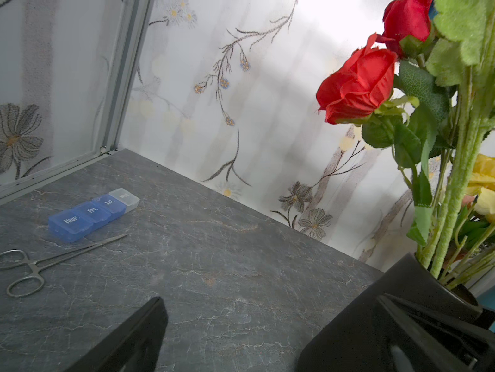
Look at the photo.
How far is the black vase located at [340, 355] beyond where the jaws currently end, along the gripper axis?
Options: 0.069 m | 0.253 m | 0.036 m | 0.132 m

0.069 m

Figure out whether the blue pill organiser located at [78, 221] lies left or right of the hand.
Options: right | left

left

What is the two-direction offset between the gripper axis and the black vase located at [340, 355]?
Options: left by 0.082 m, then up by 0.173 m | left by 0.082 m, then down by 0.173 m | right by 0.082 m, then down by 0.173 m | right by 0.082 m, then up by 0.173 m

right by 0.082 m, then down by 0.173 m

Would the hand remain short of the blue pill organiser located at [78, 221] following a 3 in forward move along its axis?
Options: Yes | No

Yes

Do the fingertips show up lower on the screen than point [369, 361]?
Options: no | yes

no

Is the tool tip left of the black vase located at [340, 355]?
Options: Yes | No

Yes

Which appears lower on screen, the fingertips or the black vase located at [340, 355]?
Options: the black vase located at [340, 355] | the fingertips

the black vase located at [340, 355]

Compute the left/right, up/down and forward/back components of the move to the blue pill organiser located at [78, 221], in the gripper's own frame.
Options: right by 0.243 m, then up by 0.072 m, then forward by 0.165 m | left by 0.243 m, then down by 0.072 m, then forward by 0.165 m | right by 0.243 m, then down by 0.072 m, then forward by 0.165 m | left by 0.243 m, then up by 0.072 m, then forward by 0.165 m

left by 0.243 m, then down by 0.072 m, then forward by 0.165 m

